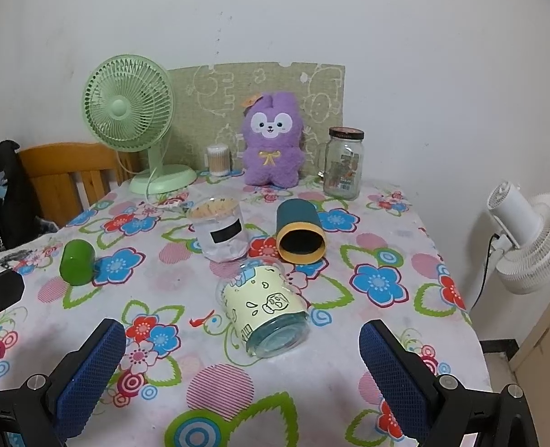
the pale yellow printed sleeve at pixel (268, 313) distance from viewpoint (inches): 8.7
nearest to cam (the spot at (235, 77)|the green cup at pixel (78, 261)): green cup at pixel (78, 261)
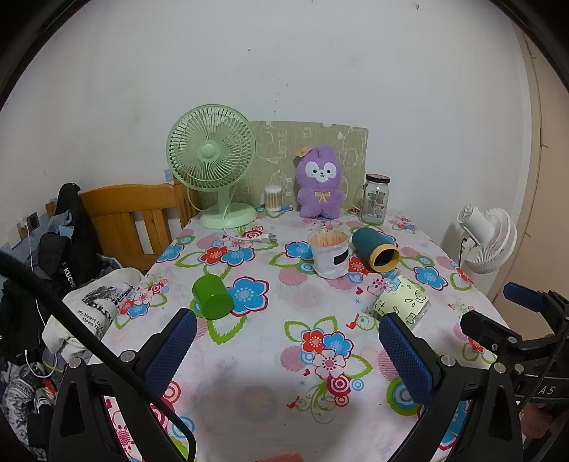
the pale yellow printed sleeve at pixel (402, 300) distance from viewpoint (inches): 10.0
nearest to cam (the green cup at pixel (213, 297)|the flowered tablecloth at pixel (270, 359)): flowered tablecloth
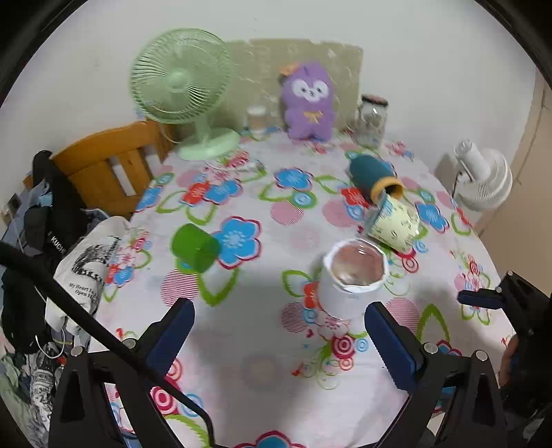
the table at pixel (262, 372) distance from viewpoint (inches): 7.6
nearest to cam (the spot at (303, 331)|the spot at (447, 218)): spot at (303, 331)
